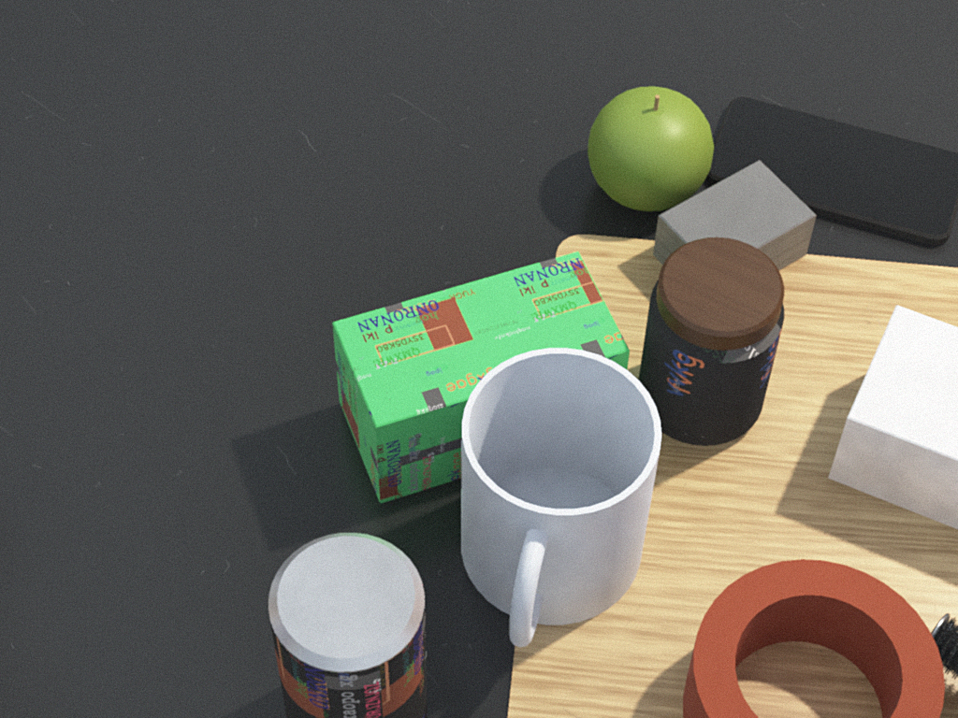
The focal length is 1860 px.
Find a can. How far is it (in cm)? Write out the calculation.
Position in the image: (350, 630)
Edge pixels: (272, 628), (425, 624)
Size in pixels = √((425 - 272)² + (628 - 624)²) = 153 px
Physical size ≈ 6.4 cm
Depth = focal length · physical size / size in pixels = 1860 · 6.4 / 153 = 77.8 cm
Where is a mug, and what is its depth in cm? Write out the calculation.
Position in the image: (558, 460)
Edge pixels: (561, 348), (561, 624)
Size in pixels = 624 - 348 = 276 px
Physical size ≈ 13.7 cm
Depth = focal length · physical size / size in pixels = 1860 · 13.7 / 276 = 92.3 cm
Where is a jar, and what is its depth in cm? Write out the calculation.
Position in the image: (712, 339)
Edge pixels: (646, 326), (774, 356)
Size in pixels = √((774 - 646)² + (356 - 326)²) = 131 px
Physical size ≈ 6.5 cm
Depth = focal length · physical size / size in pixels = 1860 · 6.5 / 131 = 92.3 cm
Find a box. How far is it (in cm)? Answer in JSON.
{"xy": [446, 356], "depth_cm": 91.3}
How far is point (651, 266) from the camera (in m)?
1.04
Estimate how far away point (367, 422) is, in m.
0.91
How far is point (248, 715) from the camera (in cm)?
88.1
